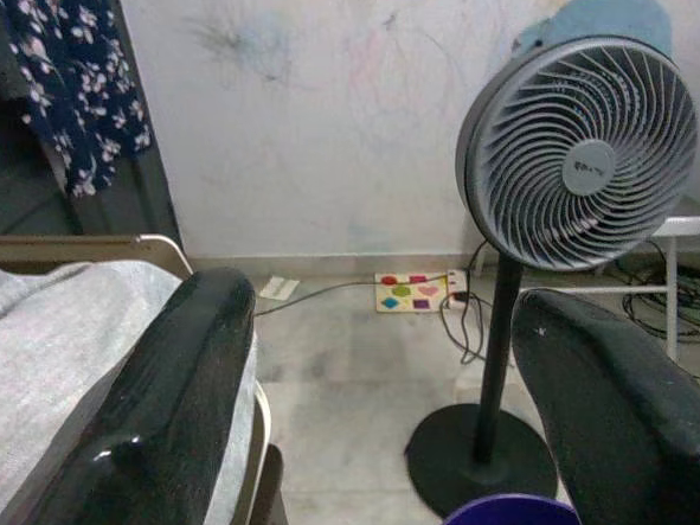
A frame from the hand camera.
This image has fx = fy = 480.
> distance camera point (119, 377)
around 6.4 cm
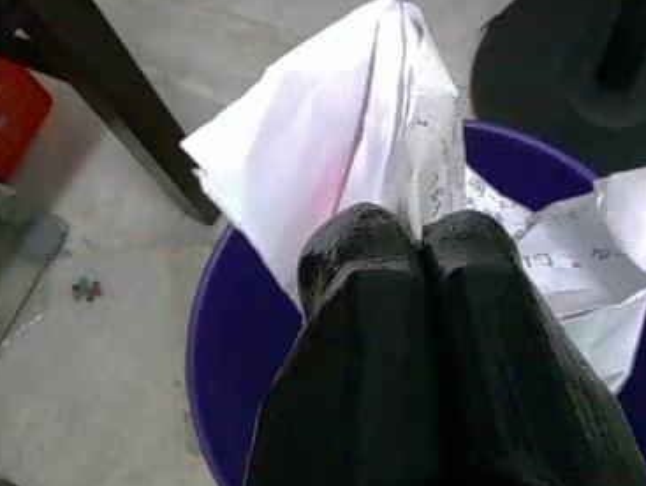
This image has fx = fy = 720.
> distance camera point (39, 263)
around 77.9 cm
